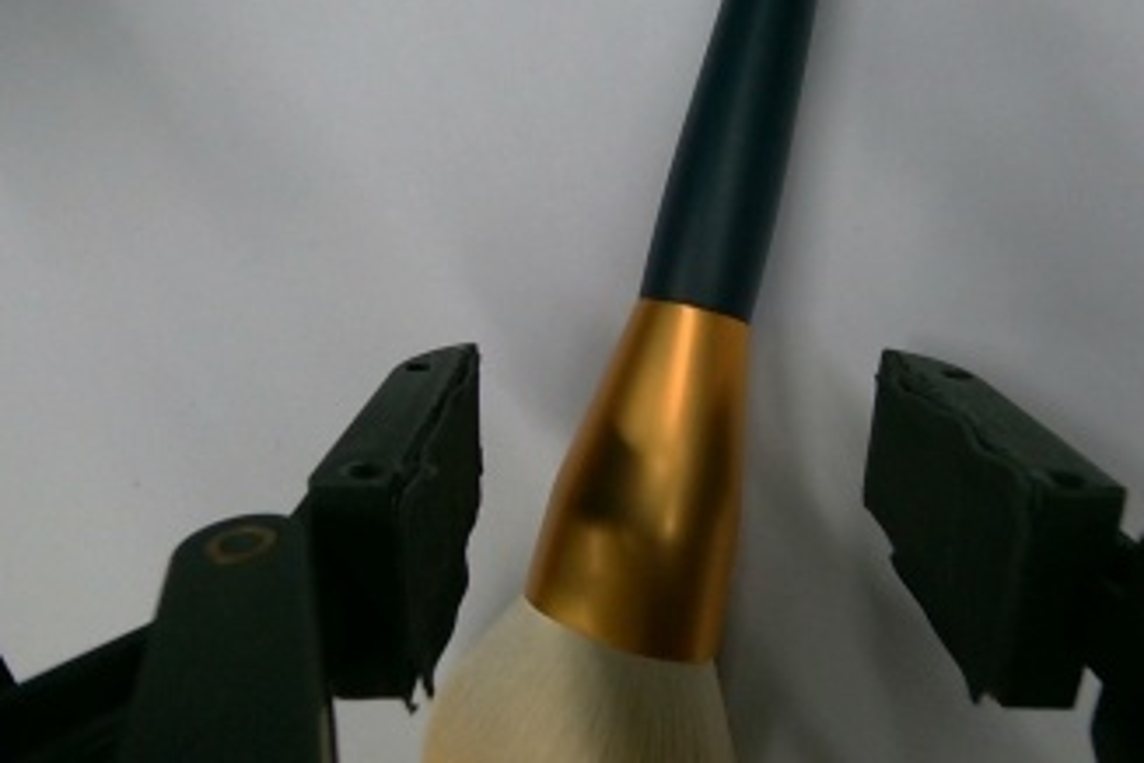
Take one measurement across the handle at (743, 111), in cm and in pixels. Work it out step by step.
True size ≈ 1.4 cm
Endpoints: (695, 100), (790, 123)
Size in the image = √((790 − 695)² + (123 − 100)²) = 98 px
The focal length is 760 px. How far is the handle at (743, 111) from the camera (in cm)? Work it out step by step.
Depth = focal length × true size / size in the image = 760 × 1.4 / 98 = 10.9 cm
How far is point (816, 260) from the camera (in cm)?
11.8
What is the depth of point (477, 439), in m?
0.096
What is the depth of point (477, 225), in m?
0.130
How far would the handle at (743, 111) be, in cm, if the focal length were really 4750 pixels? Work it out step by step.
Depth = focal length × true size / size in the image = 4750 × 1.4 / 98 = 67.9 cm
